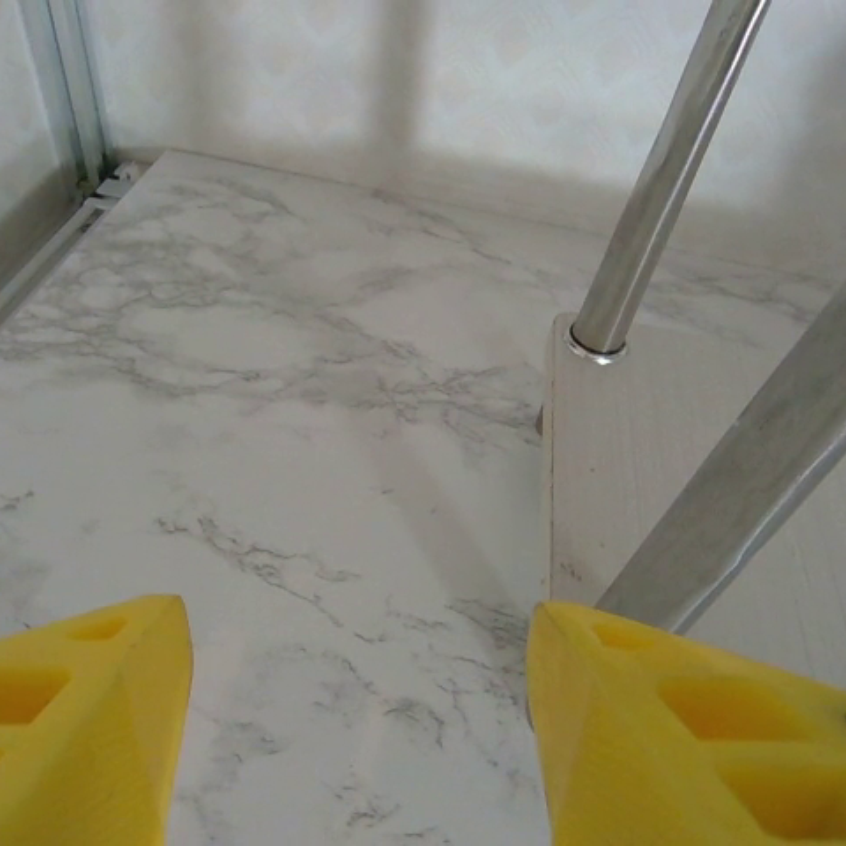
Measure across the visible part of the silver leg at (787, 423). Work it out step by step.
True span ~ 2.1 cm
Opposite edges: (756, 397), (836, 463)
Span in pixels = sqrt((836 - 756)**2 + (463 - 397)**2) = 104 px
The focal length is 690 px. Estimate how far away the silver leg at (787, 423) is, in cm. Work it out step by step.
Distance from the camera = focal length * true span / span in pixels = 690 * 2.1 / 104 = 13.9 cm
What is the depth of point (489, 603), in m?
0.31
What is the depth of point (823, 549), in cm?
26.5
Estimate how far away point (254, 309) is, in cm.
43.4
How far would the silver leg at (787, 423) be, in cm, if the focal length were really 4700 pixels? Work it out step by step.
Distance from the camera = focal length * true span / span in pixels = 4700 * 2.1 / 104 = 94.9 cm
